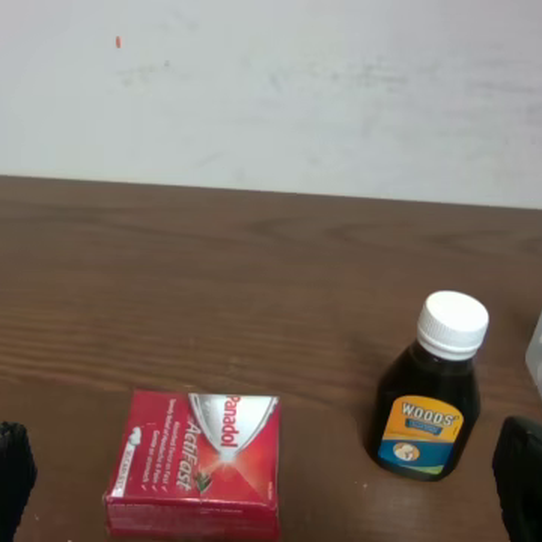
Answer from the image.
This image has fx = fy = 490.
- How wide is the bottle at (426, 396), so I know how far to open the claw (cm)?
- 4.8 cm
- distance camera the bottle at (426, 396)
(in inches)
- 9.7 in
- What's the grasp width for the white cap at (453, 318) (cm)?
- 3.0 cm
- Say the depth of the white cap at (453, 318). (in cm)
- 22.9 cm
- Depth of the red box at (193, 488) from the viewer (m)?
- 0.238 m
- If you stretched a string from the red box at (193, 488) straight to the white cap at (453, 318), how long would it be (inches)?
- 5.9 in
